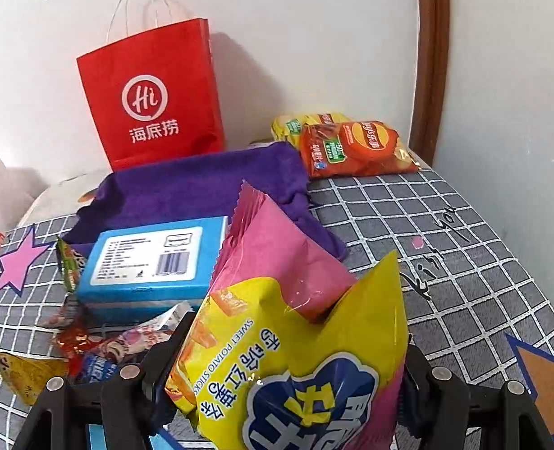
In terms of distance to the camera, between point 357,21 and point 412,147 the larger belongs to point 412,147.
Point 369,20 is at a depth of 45.5 centimetres.
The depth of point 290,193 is 35.3 centimetres.
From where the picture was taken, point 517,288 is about 23.0 centimetres away.
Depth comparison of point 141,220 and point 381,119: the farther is point 381,119.
